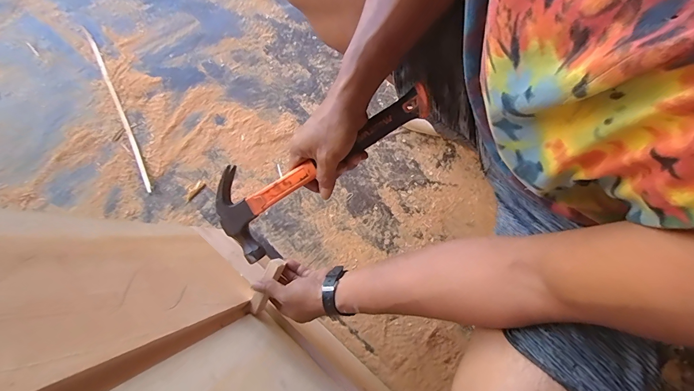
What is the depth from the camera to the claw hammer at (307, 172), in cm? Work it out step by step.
Edges: (244, 257), (421, 83)
Real span parallel to the image plane ≈ 33.3 cm
Span in the image = √((421 - 244)² + (257 - 83)²) = 248 px
Focal length ≈ 340 px
Distance from the camera = focal length × real span / span in the image = 340 × 33.3 / 248 = 45.7 cm
